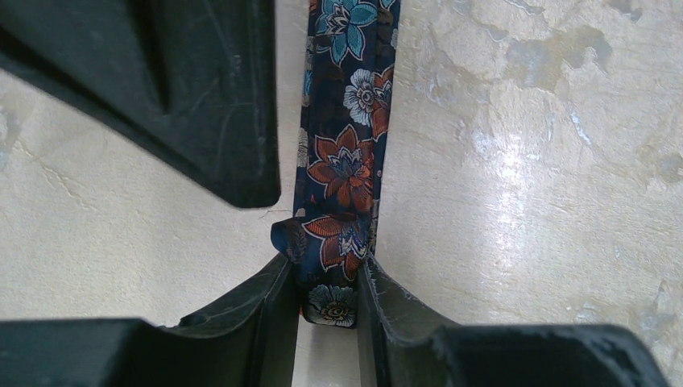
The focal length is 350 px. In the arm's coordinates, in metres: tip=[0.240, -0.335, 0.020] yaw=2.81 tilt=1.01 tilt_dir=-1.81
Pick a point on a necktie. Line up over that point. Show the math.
Necktie: at (323, 238)
Where the gripper would land: (328, 252)
Gap right in the picture ≈ 0.004 m
Gap up in the picture ≈ 0.004 m
Picture right, in the arm's axes = (cos(yaw), sin(yaw)) = (cos(2.81), sin(2.81)) = (-0.946, 0.326)
Picture up, in the arm's axes = (-sin(yaw), cos(yaw)) = (-0.326, -0.946)
Move = gap right * picture right + gap up * picture up = 0.004 * (-0.946, 0.326) + 0.004 * (-0.326, -0.946) = (-0.005, -0.002) m
New position = tip + move = (0.240, -0.335) + (-0.005, -0.002) = (0.235, -0.337) m
Distance to move = sqrt((-0.005)^2 + (-0.002)^2) = 0.005 m
Already lined up (within 0.02 m)? 0.005 < 0.02, so yes
